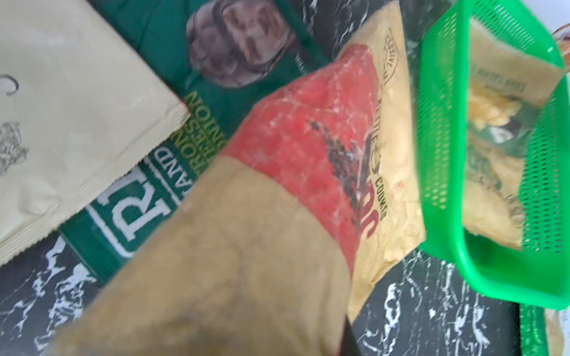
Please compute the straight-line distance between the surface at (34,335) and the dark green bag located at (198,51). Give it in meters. 0.218
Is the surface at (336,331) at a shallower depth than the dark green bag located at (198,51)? yes
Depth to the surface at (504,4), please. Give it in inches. 14.3
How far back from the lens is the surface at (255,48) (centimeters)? 27.0
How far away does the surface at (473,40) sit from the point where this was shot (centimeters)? 38.9
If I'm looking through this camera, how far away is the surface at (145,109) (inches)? 8.8
